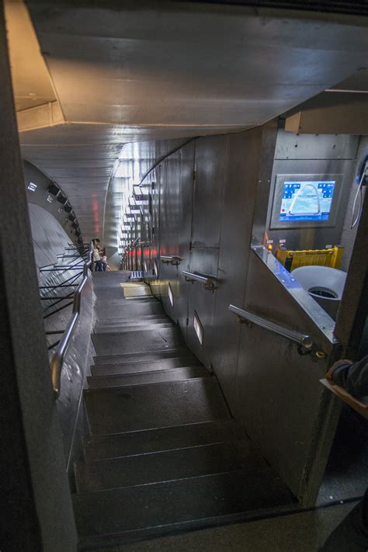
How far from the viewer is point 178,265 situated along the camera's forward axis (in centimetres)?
487

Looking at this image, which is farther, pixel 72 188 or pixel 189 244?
pixel 72 188

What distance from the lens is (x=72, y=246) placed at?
1462 cm

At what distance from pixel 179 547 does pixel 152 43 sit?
7.61 ft

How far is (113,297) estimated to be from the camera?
24.6 ft

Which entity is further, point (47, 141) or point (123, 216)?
point (123, 216)

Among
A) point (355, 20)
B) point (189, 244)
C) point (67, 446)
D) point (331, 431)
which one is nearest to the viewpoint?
point (355, 20)

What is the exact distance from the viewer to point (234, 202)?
9.07 ft

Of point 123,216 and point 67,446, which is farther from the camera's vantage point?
point 123,216

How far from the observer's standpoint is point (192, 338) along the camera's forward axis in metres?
4.44

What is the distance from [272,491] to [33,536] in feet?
5.08

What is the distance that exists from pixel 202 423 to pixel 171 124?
2458 mm

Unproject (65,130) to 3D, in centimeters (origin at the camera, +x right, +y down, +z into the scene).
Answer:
(-87, -107, 240)

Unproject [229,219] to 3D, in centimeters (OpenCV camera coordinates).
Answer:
(40, -50, 289)

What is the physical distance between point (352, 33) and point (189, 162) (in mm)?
3091

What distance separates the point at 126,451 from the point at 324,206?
2.75 m

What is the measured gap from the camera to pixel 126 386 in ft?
10.9

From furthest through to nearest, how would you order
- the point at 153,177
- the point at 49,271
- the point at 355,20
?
the point at 49,271, the point at 153,177, the point at 355,20

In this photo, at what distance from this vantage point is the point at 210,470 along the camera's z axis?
2424mm

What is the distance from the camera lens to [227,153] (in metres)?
2.87

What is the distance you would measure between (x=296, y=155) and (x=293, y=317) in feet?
5.14

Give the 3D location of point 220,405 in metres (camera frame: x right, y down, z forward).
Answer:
(0.37, 1.29, 3.26)

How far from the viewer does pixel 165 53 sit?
1.10 meters
